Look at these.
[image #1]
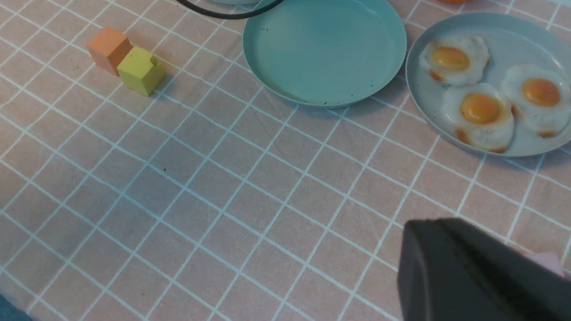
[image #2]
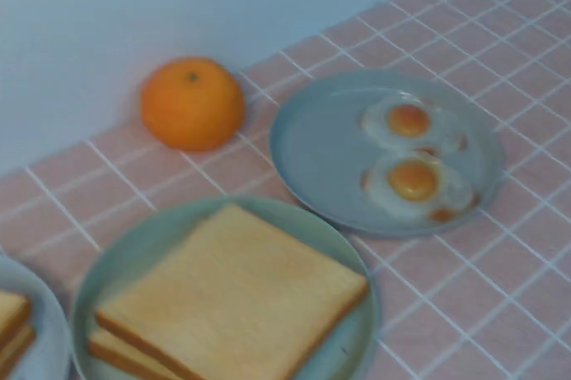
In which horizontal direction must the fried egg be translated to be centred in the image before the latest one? left
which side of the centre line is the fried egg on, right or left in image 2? right
